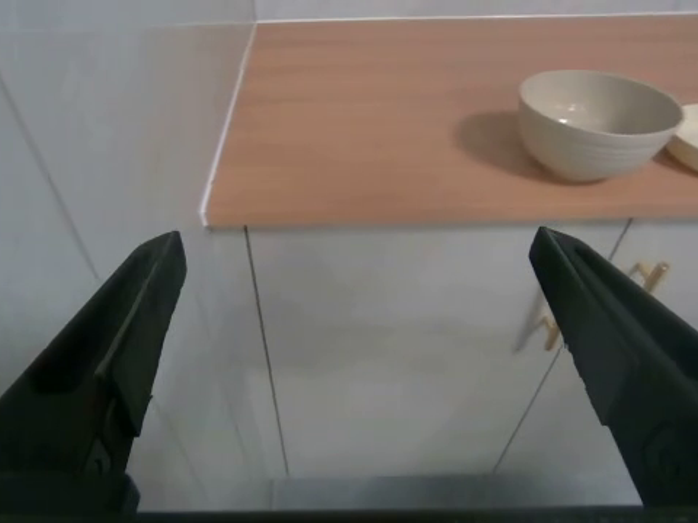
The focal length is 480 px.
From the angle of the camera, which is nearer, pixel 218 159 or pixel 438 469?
pixel 218 159

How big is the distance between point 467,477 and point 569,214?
713mm

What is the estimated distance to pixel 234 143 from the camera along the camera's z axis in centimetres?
47.1

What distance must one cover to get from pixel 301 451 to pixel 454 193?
23.00 inches

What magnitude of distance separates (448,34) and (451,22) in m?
0.04

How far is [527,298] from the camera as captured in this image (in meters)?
0.53

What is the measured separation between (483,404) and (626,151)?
0.42 metres

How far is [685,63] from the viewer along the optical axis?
2.215ft

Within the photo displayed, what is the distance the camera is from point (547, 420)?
2.484 feet

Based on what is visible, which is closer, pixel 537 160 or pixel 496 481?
pixel 537 160

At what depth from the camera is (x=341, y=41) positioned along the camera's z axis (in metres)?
0.68

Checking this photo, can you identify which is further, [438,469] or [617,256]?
[438,469]

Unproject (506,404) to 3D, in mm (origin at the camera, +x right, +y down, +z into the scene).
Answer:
(233, 213, 708)

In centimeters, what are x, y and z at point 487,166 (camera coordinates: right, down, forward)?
(13.1, -9.0, 45.6)

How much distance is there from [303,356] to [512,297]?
0.26 metres

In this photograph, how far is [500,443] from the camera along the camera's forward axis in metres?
0.82

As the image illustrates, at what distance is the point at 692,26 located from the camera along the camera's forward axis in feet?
2.57

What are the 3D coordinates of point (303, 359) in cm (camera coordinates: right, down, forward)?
(-5.8, 12.3, 58.9)

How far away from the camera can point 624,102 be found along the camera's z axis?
0.50 meters

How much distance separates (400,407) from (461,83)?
453 millimetres

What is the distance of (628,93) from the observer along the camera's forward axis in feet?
1.63
